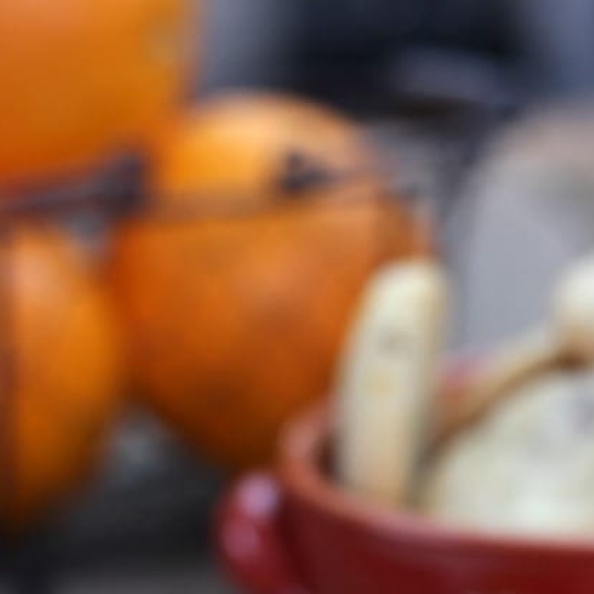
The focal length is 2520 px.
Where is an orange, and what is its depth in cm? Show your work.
Pixel: (252, 266)
Edge pixels: (192, 443), (309, 103)
Span in pixels = sqrt((309 - 192)^2 + (443 - 103)^2) = 360 px
Actual span: about 7.8 cm
Depth = focal length * actual span / span in pixels = 2520 * 7.8 / 360 = 54.6 cm
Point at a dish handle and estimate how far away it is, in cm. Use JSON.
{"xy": [266, 553], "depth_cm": 46.5}
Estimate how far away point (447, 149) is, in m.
0.59
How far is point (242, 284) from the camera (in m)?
0.54
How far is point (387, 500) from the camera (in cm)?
43.9
